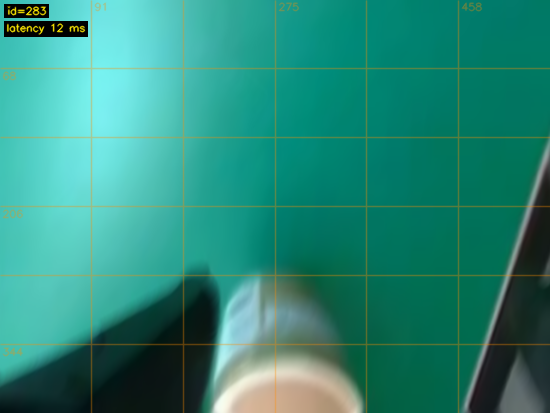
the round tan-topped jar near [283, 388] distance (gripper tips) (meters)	0.08
